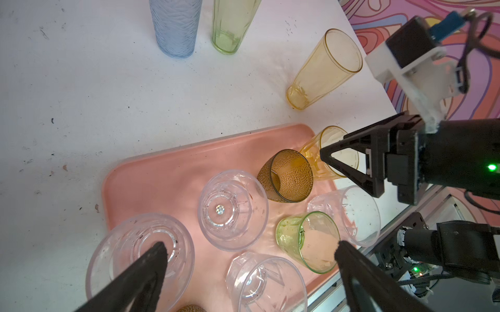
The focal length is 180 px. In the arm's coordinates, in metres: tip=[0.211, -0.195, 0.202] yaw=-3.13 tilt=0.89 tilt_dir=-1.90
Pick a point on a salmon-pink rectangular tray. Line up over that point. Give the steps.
Salmon-pink rectangular tray: at (158, 182)
Spot straight below the gripper: (212, 240)
Error right in the image: about -0.067 m
Error up in the image: about 0.069 m
Image right, in the arm's axes = (cos(yaw), sin(yaw)) = (cos(-3.13), sin(-3.13)) = (-1.000, -0.012)
Image up, in the arm's axes = (-sin(yaw), cos(yaw)) = (0.012, -1.000)
Move = error right * image right + error up * image up = -0.067 * (-1.000, -0.012) + 0.069 * (0.012, -1.000) = (0.068, -0.068) m
Goal = tip + move = (0.211, -0.195) + (0.068, -0.068) = (0.279, -0.263) m
Distance to move = sqrt(0.068^2 + (-0.068)^2) = 0.096 m
Already lined up (within 0.02 m)? 0.096 >= 0.02, so no
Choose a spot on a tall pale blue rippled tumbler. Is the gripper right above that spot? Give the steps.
Tall pale blue rippled tumbler: at (176, 14)
Spot straight below the gripper: (212, 240)
Error right in the image: about -0.073 m
Error up in the image: about 0.279 m
Image right, in the arm's axes = (cos(yaw), sin(yaw)) = (cos(-3.13), sin(-3.13)) = (-1.000, -0.012)
Image up, in the arm's axes = (-sin(yaw), cos(yaw)) = (0.012, -1.000)
Move = error right * image right + error up * image up = -0.073 * (-1.000, -0.012) + 0.279 * (0.012, -1.000) = (0.076, -0.278) m
Goal = tip + move = (0.211, -0.195) + (0.076, -0.278) = (0.287, -0.473) m
Distance to move = sqrt(0.076^2 + (-0.278)^2) = 0.288 m
Lined up (within 0.02 m)? 0.288 >= 0.02, so no
